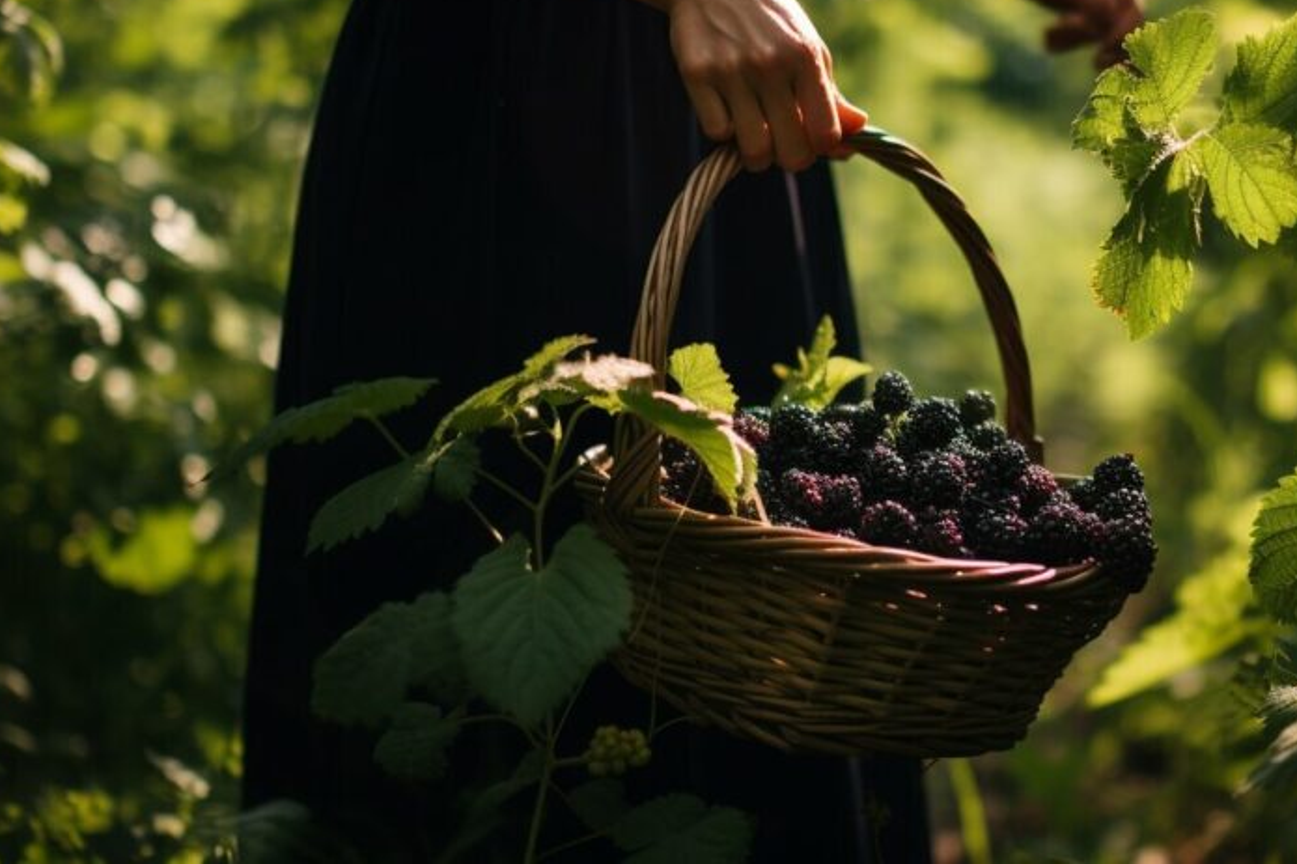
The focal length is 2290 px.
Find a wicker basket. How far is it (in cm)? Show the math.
Position in the image: (827, 590)
Endpoints: (661, 234), (935, 756)
Span in the image = sqrt((935 - 661)**2 + (756 - 234)**2) = 590 px
Actual span ~ 25.3 cm
Depth = focal length * actual span / span in the image = 2290 * 25.3 / 590 = 98.2 cm
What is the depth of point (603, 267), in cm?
118.1
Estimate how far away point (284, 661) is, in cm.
122.6
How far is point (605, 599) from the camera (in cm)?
91.9
